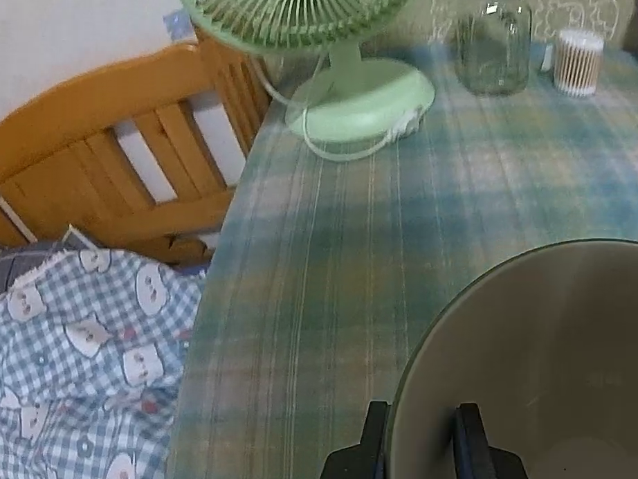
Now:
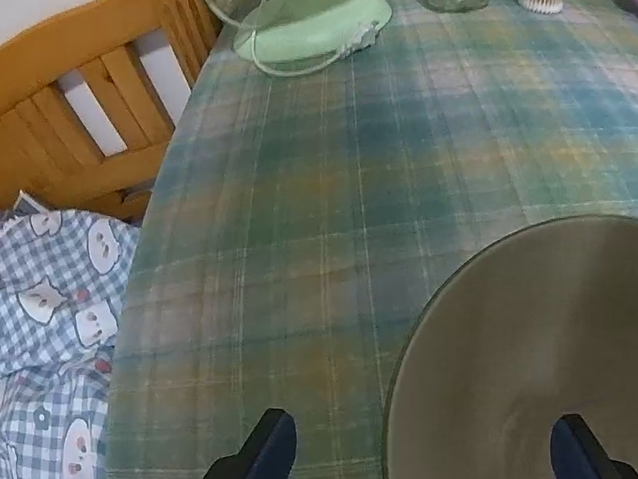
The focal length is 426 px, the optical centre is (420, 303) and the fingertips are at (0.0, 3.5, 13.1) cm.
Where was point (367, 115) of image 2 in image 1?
[410, 209]
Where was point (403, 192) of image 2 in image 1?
[441, 290]
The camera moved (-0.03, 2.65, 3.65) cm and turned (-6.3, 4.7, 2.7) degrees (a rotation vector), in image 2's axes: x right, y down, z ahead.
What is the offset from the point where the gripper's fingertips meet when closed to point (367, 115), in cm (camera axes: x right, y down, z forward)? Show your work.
Match in image 1: (410, 209)
Lens distortion: too large to triangulate
Estimated depth ≈ 29.5 cm
Right of the camera ≈ -4.0 cm
Down from the camera ≈ -14.0 cm
From the fingertips = (right, down, depth) - fingertips = (-4.0, -14.0, 29.5) - (0.0, 3.5, 13.1) = (-4.0, -17.5, 16.4) cm
Between the fingers? no
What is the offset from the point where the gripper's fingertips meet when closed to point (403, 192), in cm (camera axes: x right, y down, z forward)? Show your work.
Match in image 1: (441, 290)
Lens distortion: small
With the camera's turn undone = (441, 290) rotated by (6.3, -4.7, -2.7) degrees = (404, 243)
Disparity in y = 243 - 192 = 51 px
Pixels from centre = 243 - 303 = -60 px
Depth = (focal length · move down - pixels from centre · move ahead) / disparity = (426 · 2.65 - (-60) · 3.65) / 51 = (1128.9 - (-219)) / 51 = 1347.9 / 51 = 26.4 cm
Right of the camera ≈ -1.1 cm
Down from the camera ≈ -7.1 cm
From the fingertips = (right, down, depth) - fingertips = (-1.1, -7.1, 26.4) - (0.0, 3.5, 13.1) = (-1.1, -10.6, 13.3) cm
Between the fingers? no
